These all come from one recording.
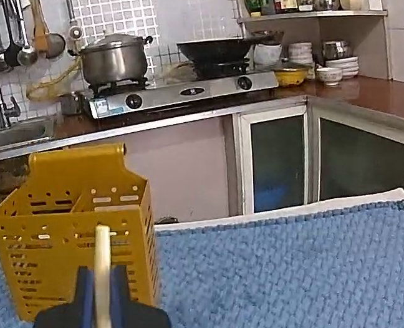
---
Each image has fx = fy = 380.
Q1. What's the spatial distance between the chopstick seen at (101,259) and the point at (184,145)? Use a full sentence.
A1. The real-world distance between the chopstick seen at (101,259) and the point at (184,145) is approximately 4.1 feet.

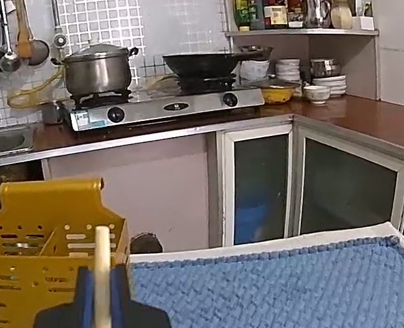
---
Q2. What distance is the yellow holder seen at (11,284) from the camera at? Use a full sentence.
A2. The depth of the yellow holder seen at (11,284) is 1.0 feet.

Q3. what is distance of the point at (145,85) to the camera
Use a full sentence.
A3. Looking through the camera, the point at (145,85) is about 5.7 feet away.

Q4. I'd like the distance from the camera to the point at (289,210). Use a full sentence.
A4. From where the picture was taken, the point at (289,210) is about 5.0 feet away.

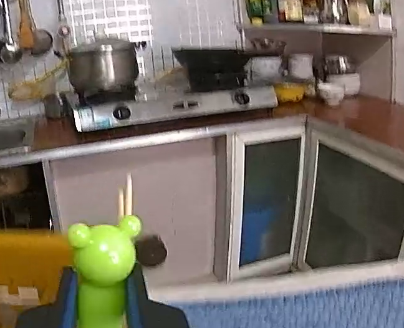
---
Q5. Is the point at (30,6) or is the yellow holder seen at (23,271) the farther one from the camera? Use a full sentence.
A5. Depth comparison of the point at (30,6) and the yellow holder seen at (23,271): the farther is the point at (30,6).

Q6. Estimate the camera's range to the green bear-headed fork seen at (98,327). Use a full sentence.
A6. Along the camera's viewing axis, the green bear-headed fork seen at (98,327) is 0.4 feet out.

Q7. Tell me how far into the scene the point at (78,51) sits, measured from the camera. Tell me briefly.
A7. The point at (78,51) is at a depth of 3.9 feet.

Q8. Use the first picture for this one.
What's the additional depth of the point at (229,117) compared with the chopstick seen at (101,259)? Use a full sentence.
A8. Compared with the chopstick seen at (101,259), the point at (229,117) is farther from the lens by 4.0 feet.

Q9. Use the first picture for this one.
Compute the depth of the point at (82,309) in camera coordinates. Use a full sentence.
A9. The point at (82,309) has a depth from the camera of 0.3 feet.

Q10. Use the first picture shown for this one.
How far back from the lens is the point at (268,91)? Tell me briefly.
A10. The point at (268,91) is at a depth of 4.9 feet.

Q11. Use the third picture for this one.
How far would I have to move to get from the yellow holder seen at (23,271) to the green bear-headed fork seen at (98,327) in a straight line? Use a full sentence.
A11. The actual distance between the yellow holder seen at (23,271) and the green bear-headed fork seen at (98,327) is close to 0.7 feet.

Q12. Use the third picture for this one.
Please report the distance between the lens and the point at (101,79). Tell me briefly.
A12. The camera depth at the point at (101,79) is 4.0 feet.

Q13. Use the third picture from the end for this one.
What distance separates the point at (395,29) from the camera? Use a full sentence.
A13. The distance from the camera to the point at (395,29) is 5.1 feet.

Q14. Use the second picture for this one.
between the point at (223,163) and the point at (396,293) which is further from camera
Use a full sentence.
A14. Given the point at (223,163) and the point at (396,293), the farther one from the lens is the point at (223,163).

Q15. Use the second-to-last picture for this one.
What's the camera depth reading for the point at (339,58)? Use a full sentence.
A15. The range from the camera to the point at (339,58) is 6.0 feet.

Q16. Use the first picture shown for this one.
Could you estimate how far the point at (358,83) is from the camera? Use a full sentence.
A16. Seen from the camera, the point at (358,83) lies at a depth of 5.2 feet.

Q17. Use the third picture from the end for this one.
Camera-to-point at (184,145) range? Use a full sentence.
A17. The distance from the camera to the point at (184,145) is 4.4 feet.

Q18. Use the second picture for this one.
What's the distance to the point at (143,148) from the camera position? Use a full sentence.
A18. The camera sees the point at (143,148) at a depth of 4.1 feet.

